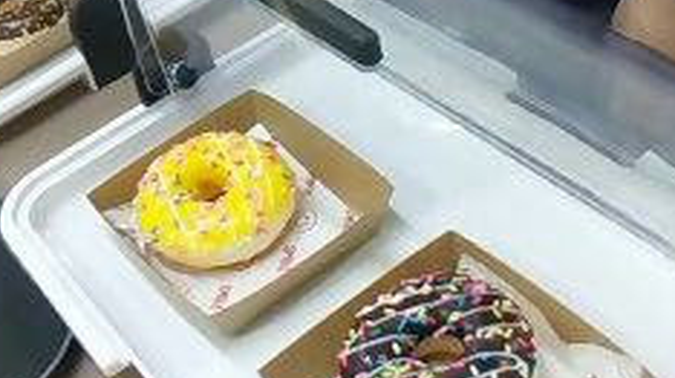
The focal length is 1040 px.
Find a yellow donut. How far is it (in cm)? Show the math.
Pixel: (212, 203)
Edges: (137, 200), (292, 200)
Apparent span = 292 - 137 = 155 px
Real span ~ 9.1 cm
Distance = focal length * real span / apparent span = 1040 * 9.1 / 155 = 61.1 cm
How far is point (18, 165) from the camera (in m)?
0.703
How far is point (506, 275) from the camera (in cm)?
50.0
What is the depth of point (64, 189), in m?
0.647
